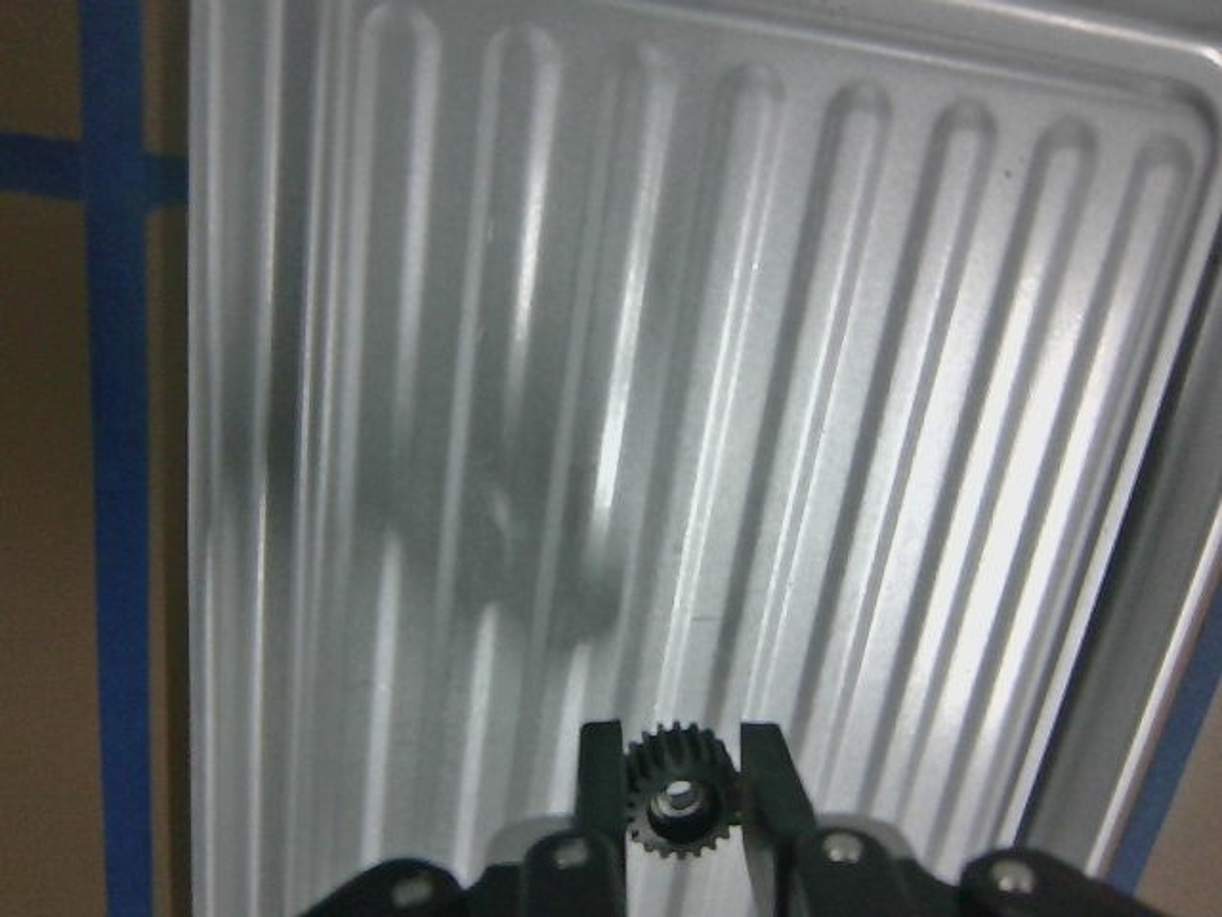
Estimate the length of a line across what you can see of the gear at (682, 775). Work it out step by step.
Physical span ≈ 2.2 cm
Opposite edges: (682, 726), (682, 856)
Span in pixels = 856 - 726 = 130 px
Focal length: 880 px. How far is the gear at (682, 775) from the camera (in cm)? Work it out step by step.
Distance = focal length × physical span / span in pixels = 880 × 2.2 / 130 = 14.9 cm
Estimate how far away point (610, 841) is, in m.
0.116
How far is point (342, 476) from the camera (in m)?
0.169
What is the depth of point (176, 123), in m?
0.149
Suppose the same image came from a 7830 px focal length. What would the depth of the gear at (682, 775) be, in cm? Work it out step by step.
Distance = focal length × physical span / span in pixels = 7830 × 2.2 / 130 = 132.5 cm
